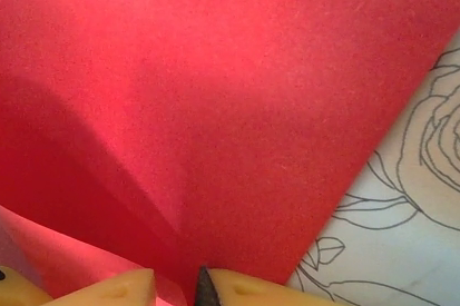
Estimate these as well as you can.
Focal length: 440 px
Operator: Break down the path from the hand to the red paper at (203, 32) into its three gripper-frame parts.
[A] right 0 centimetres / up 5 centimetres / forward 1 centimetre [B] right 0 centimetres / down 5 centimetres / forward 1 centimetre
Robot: A
